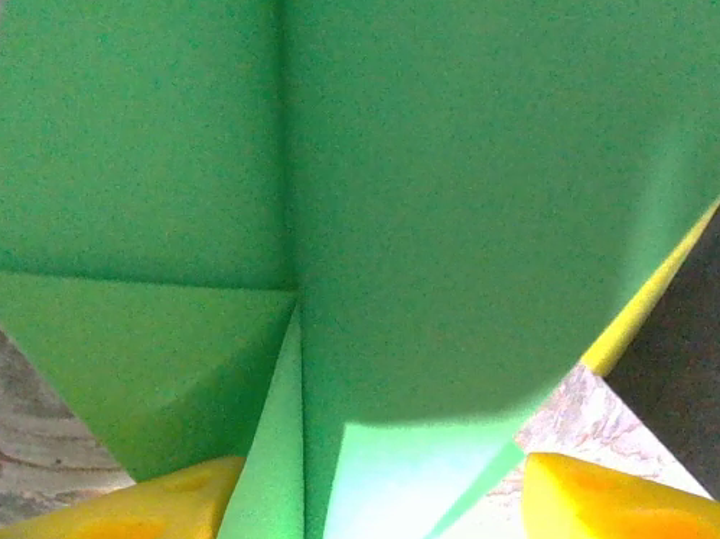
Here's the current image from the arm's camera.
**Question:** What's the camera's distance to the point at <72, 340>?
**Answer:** 7.8 centimeters.

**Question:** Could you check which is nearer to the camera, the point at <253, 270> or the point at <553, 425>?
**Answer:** The point at <253, 270>.

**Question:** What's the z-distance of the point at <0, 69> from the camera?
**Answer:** 6.8 centimeters.

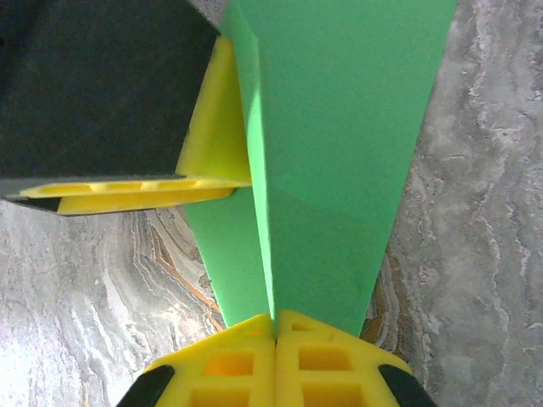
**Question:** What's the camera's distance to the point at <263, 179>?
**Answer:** 10.0 centimeters.

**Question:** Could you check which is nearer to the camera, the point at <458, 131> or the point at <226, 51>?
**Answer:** The point at <226, 51>.

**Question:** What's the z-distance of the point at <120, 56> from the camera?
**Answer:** 6.6 centimeters.

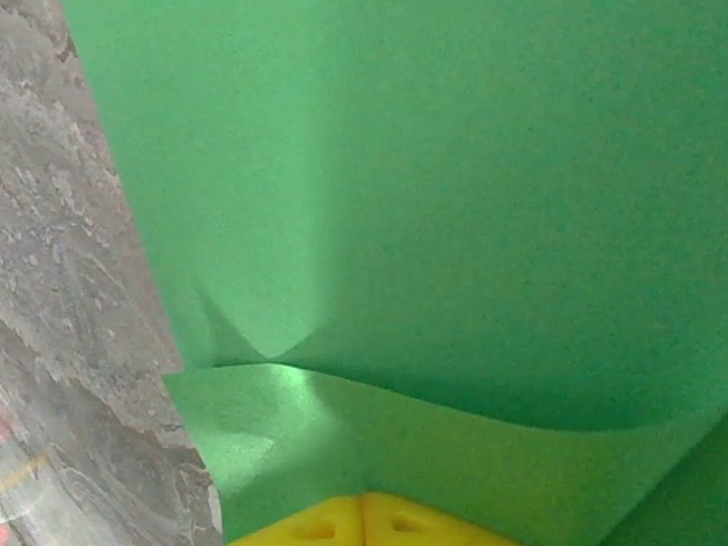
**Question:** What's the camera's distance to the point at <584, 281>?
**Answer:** 6.0 centimeters.

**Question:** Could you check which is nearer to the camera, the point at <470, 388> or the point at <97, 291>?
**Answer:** The point at <470, 388>.

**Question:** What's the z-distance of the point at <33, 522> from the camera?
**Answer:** 24.7 centimeters.

